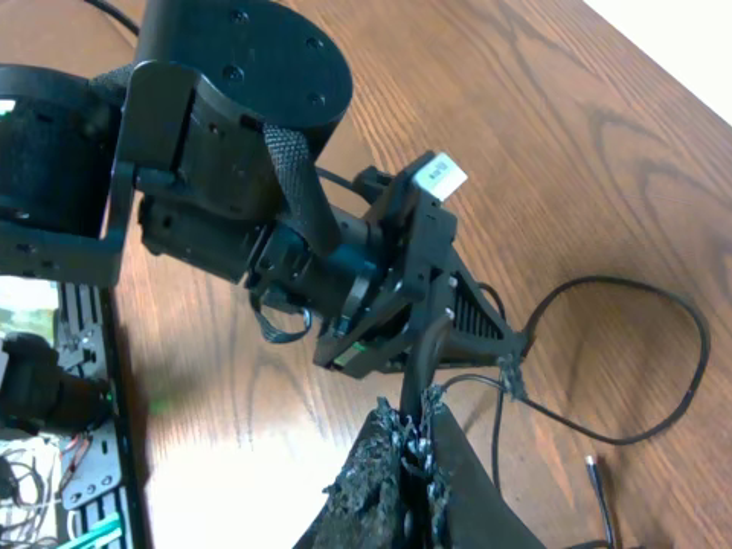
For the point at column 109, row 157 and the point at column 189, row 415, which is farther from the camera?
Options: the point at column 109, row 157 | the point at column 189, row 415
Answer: the point at column 189, row 415
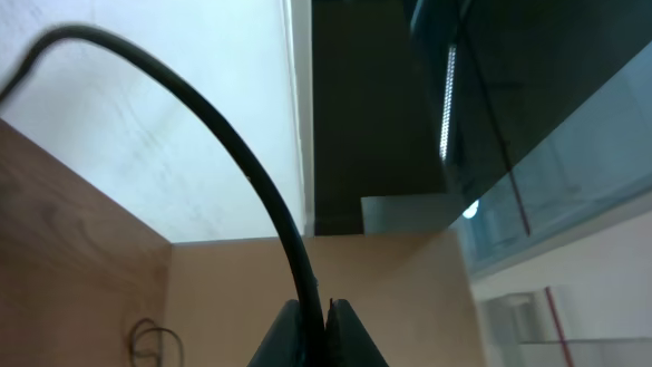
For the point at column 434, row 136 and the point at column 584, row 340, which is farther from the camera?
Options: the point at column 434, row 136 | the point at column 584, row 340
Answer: the point at column 434, row 136
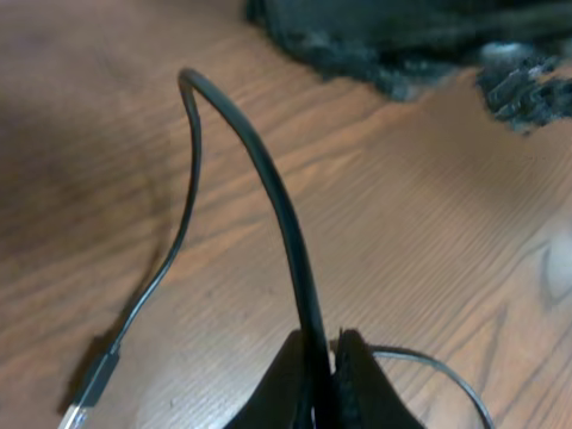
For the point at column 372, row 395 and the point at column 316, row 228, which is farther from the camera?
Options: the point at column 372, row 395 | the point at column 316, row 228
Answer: the point at column 316, row 228
